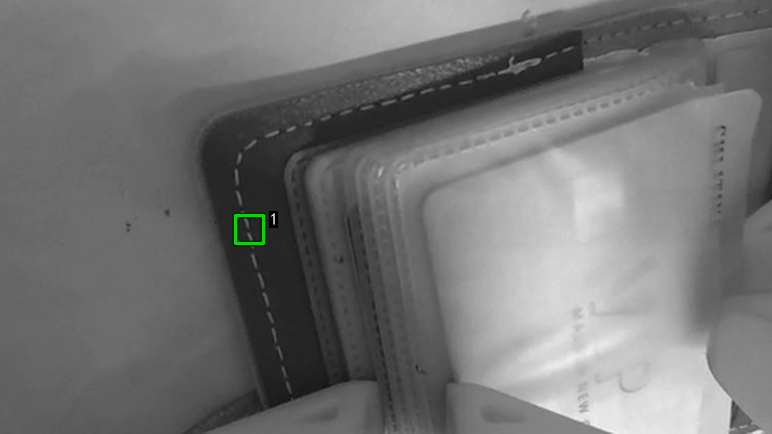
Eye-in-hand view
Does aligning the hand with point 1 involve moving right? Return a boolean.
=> False
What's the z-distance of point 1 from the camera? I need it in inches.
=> 3.0in
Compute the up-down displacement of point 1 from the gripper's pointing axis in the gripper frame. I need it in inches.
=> 1.3in up
